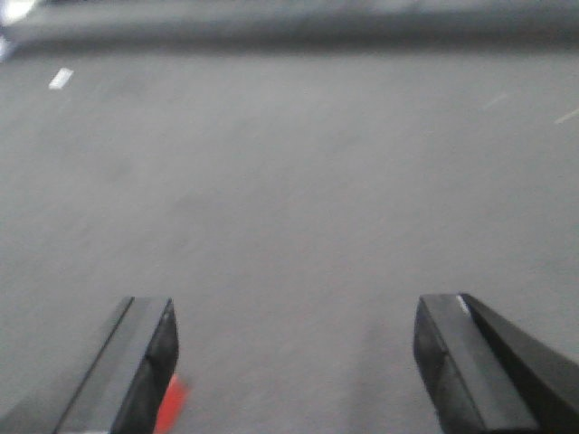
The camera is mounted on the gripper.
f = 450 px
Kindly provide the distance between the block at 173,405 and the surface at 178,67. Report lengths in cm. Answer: 68.6 cm.
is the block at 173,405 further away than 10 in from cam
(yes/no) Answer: Yes.
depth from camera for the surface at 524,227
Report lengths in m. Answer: 0.472 m.
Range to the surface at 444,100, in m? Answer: 0.670 m.
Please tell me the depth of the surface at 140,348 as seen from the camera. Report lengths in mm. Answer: 96 mm.
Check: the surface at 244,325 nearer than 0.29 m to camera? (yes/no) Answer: No.
